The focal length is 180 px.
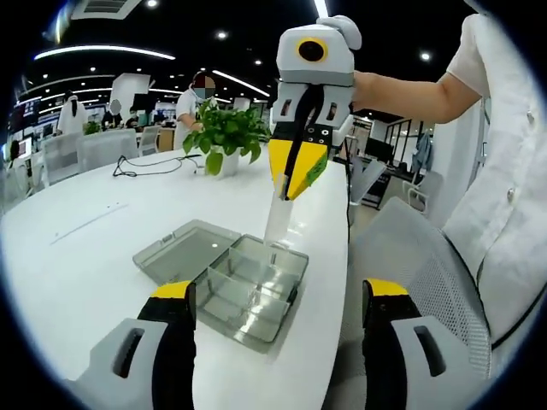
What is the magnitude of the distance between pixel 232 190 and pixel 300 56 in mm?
499

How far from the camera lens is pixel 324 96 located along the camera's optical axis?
0.148m

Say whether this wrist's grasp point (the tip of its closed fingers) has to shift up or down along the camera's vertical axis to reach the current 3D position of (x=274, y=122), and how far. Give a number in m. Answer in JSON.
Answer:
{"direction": "up", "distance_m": 0.133}

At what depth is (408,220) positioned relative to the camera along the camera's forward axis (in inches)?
10.25

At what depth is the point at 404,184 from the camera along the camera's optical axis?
225.5 cm

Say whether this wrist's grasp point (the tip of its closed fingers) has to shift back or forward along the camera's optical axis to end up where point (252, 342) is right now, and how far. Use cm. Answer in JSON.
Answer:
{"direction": "forward", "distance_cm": 4.8}

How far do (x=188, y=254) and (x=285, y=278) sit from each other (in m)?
0.159

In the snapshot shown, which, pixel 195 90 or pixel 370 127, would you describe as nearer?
pixel 195 90

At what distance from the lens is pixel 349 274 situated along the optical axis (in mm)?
320

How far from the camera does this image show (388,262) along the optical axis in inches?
9.84

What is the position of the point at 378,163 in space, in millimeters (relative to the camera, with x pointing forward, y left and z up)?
(1313, -843, 339)

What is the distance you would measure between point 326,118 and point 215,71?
5.494m

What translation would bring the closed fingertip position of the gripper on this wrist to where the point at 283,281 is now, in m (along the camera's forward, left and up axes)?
(0.152, -0.006, -0.064)

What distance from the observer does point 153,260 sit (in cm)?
21.6

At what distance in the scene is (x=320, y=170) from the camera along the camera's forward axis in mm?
135

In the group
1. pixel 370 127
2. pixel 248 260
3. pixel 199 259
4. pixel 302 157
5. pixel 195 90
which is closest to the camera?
pixel 302 157

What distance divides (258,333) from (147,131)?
2.911 meters

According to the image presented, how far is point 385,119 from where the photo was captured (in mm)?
4534

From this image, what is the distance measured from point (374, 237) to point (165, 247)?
394mm

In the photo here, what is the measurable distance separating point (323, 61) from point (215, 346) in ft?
1.031

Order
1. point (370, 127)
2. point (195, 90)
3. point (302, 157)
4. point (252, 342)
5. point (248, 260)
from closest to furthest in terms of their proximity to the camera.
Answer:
point (302, 157) → point (252, 342) → point (248, 260) → point (195, 90) → point (370, 127)

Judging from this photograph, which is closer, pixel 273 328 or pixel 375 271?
pixel 273 328

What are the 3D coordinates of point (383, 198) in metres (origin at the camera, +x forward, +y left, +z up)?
(2.723, -1.825, 0.093)

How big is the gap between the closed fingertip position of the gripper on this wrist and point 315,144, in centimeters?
10.8

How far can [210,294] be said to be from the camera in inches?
8.49

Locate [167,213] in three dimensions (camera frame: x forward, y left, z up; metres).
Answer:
(0.380, 0.269, -0.024)

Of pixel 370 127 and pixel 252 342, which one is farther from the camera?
pixel 370 127
